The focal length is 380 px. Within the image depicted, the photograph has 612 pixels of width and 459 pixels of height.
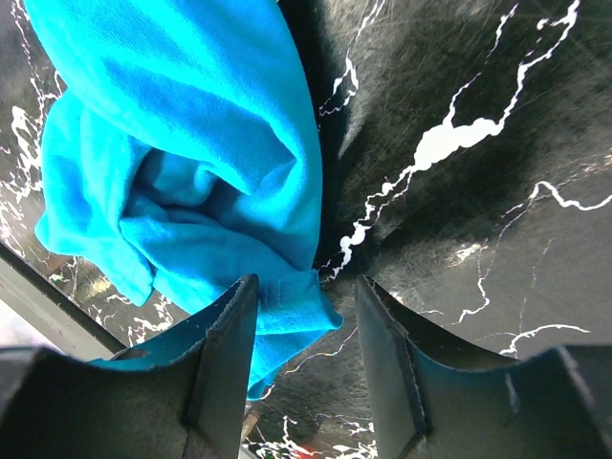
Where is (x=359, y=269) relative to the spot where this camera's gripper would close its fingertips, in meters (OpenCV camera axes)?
(0.024, -0.003, 0.018)

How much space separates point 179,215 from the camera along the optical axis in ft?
0.523

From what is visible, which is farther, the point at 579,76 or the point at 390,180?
the point at 390,180

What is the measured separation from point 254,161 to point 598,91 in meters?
0.097

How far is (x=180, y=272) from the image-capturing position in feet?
0.496

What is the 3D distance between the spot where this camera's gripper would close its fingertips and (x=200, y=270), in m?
0.043

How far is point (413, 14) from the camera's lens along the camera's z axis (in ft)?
0.342

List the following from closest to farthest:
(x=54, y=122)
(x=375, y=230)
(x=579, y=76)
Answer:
(x=579, y=76), (x=375, y=230), (x=54, y=122)

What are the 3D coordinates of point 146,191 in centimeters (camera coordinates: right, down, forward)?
(-6.7, -1.7, 15.2)

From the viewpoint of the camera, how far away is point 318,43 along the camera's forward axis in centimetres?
12.0

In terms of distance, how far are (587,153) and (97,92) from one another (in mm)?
143

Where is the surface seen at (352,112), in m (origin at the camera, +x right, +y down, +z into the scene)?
(0.015, -0.042, 0.128)

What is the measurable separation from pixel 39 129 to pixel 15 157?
5.3 centimetres

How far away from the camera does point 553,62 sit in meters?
0.096

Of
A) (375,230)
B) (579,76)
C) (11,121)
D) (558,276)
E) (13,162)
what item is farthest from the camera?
(13,162)

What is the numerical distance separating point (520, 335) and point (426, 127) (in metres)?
0.092

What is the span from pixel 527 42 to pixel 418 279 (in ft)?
0.301

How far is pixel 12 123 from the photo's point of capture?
0.232m

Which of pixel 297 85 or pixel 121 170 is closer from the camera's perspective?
pixel 297 85

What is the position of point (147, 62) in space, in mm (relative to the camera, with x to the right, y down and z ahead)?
(-45, -48, 104)

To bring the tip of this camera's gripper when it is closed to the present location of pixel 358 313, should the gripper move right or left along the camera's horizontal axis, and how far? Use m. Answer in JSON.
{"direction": "right", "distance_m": 0.020}

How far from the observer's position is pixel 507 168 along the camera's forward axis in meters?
0.116

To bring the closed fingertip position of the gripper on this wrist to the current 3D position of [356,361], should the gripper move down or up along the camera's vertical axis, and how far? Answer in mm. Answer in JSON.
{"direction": "down", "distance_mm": 52}

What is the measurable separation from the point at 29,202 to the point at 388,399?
310 mm

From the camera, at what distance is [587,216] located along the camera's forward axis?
113 mm

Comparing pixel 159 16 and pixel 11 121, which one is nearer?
pixel 159 16

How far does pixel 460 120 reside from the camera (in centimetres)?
11.4
